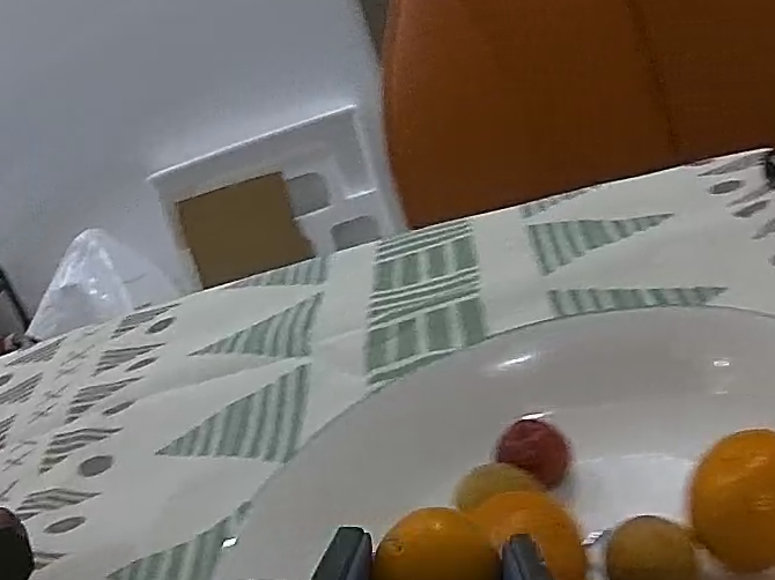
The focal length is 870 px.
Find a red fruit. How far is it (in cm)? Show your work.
Location: (536, 448)
Edges: (504, 432), (568, 466)
Size in the image = √((568 − 504)² + (466 − 432)²) = 72 px
Physical size ≈ 2.3 cm
Depth = focal length × physical size / size in the image = 870 × 2.3 / 72 = 27.8 cm
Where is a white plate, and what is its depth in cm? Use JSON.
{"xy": [639, 391], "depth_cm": 27.2}
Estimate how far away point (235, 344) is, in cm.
44.3
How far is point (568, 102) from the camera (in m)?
0.681
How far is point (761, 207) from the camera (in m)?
0.380
